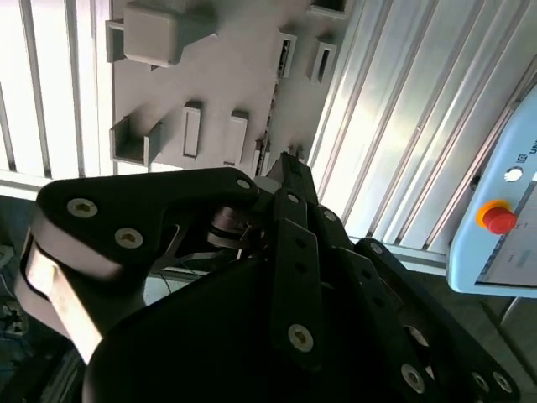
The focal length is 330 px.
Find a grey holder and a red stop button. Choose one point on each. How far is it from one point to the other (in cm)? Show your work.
Grey holder: pixel (131, 149), depth ≈ 34.2 cm
Red stop button: pixel (498, 218), depth ≈ 34.1 cm
Difference in the image plane ≈ 38.7 cm
Depth difference = 34.2 - 34.1 = 0.1 cm
Distance = √(difference in the image plane² + depth difference²) = √(38.7² + 0.1²) = 38.7 cm
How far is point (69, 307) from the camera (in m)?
0.071
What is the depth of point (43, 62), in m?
0.320
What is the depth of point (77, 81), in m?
0.329
